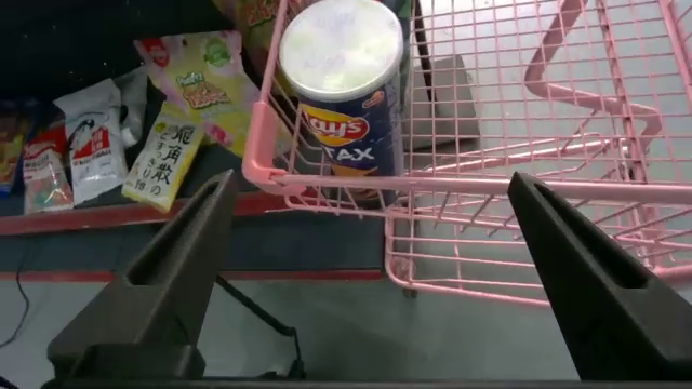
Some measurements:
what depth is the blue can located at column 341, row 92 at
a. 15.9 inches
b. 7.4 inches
b
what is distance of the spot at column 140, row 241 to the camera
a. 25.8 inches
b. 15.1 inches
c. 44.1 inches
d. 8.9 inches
c
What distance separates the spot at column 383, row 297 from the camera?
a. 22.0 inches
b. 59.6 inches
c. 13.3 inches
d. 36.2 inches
d
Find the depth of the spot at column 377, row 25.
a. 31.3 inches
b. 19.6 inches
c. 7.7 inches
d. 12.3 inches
c
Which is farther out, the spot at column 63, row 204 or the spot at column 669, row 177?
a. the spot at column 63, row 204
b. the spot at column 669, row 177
b
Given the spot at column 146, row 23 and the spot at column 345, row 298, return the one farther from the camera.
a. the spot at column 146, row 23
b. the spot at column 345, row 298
b
